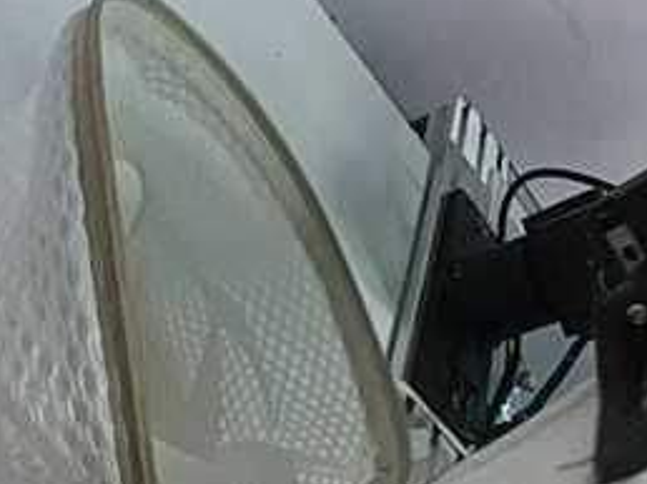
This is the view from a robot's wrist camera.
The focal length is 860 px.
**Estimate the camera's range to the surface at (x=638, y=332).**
That's 229 millimeters.

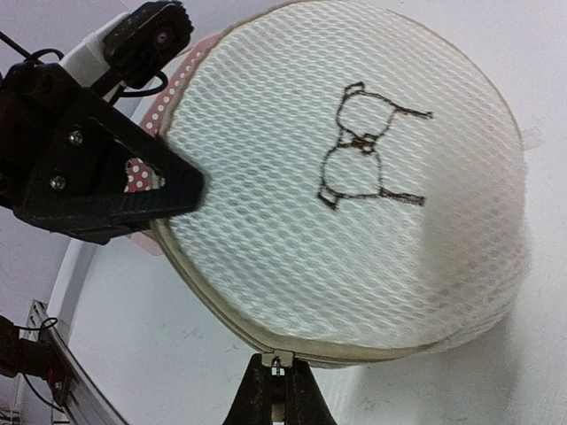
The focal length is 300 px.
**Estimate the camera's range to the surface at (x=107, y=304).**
That's 382 millimeters.

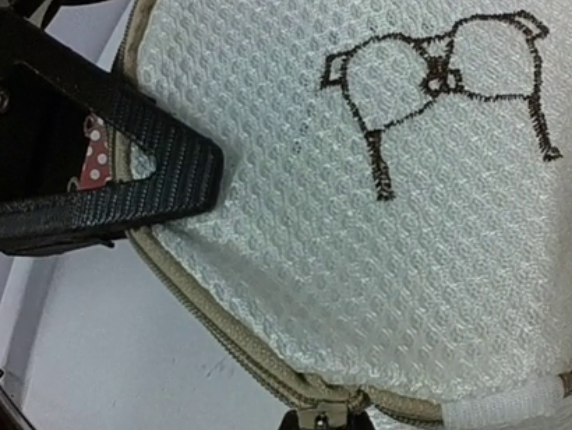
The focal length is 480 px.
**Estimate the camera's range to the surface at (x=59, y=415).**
That's 405 millimeters.

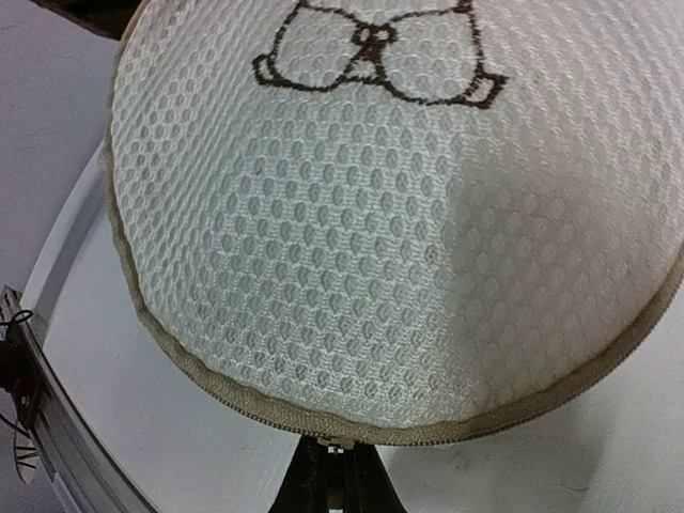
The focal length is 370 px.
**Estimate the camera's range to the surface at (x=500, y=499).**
That's 135 millimeters.

